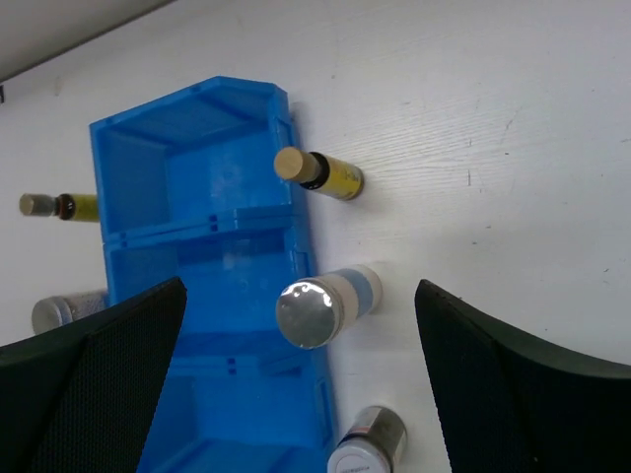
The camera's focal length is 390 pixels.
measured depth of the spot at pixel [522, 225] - 391 millimetres
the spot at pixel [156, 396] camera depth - 122 millimetres
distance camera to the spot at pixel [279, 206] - 425 millimetres
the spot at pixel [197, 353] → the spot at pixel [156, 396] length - 338 millimetres
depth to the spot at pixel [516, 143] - 391 millimetres
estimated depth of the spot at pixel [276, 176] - 500 millimetres
